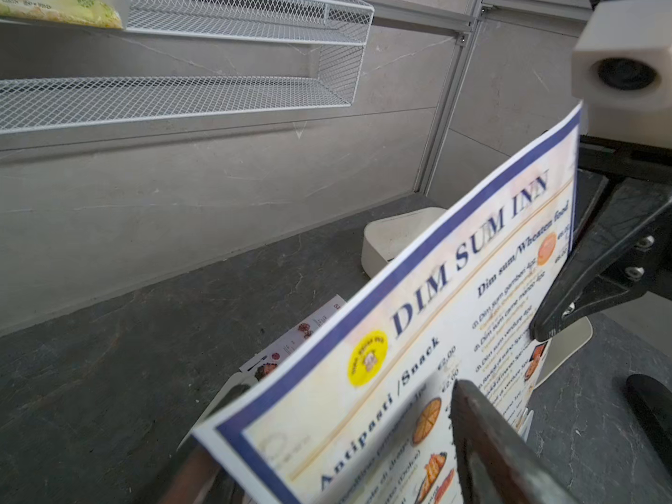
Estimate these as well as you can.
lateral offset of the DIM SUM INN sheet near (335, 440) from the gripper fingers (cm)?
=> left by 0.4 cm
Depth estimate for the DIM SUM INN sheet near (335, 440), please. I need it in cm.
=> 6.9 cm
